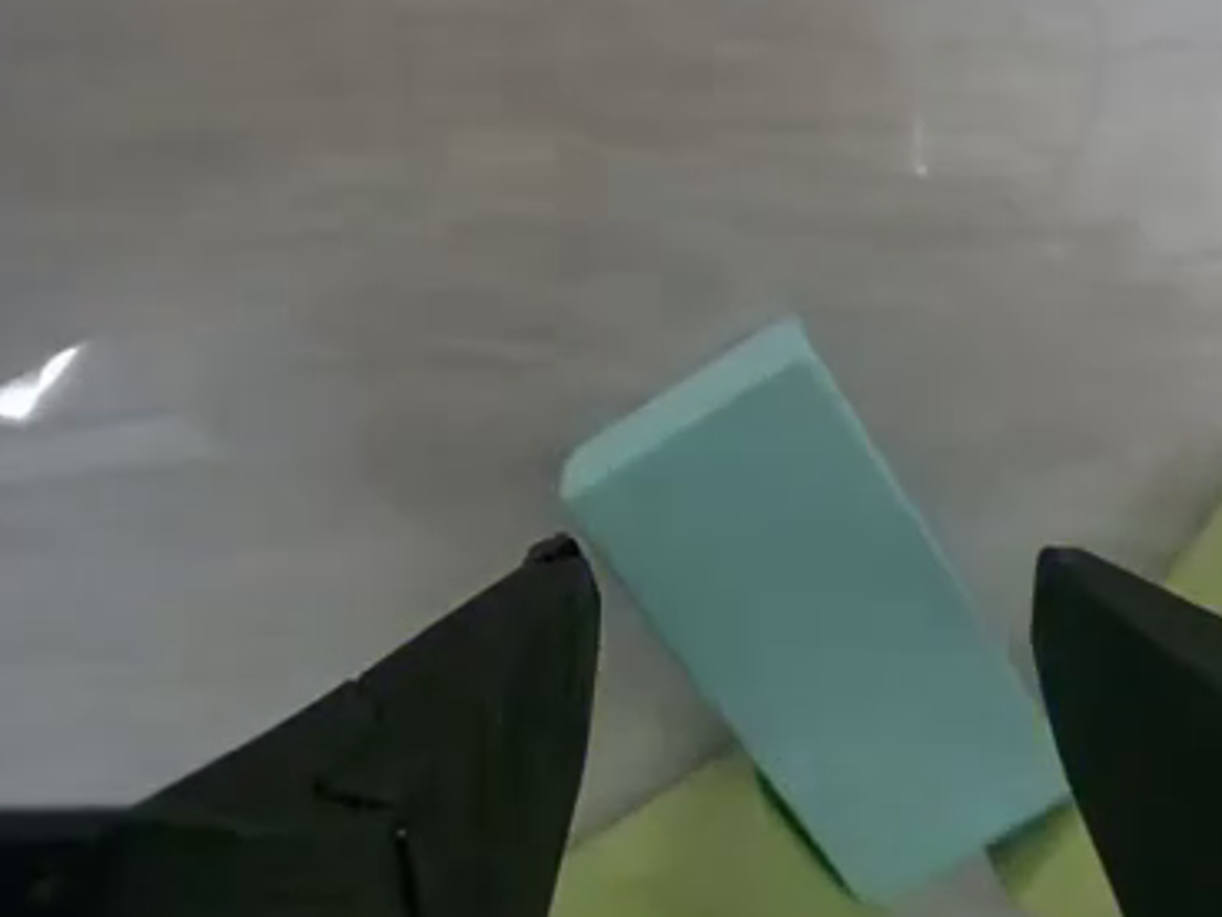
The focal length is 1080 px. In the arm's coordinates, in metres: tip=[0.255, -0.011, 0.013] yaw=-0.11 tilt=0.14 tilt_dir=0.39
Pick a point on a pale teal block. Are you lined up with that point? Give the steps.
Pale teal block: pixel (815, 612)
Spot straight below the gripper: (823, 589)
Gap right in the picture ~ -0.001 m
Gap up in the picture ~ -0.002 m
Picture right, in the arm's axes = (cos(yaw), sin(yaw)) = (cos(-0.11), sin(-0.11)) = (0.994, -0.110)
Picture up, in the arm's axes = (-sin(yaw), cos(yaw)) = (0.110, 0.994)
Move = gap right * picture right + gap up * picture up = -0.001 * (0.994, -0.110) + (-0.002) * (0.110, 0.994) = (-0.001, -0.002) m
Goal = tip + move = (0.255, -0.011) + (-0.001, -0.002) = (0.254, -0.013) m
Distance to move = sqrt((-0.001)**2 + (-0.002)**2) = 0.002 m
Lined up (within 0.02 m)? 0.002 < 0.02, so yes
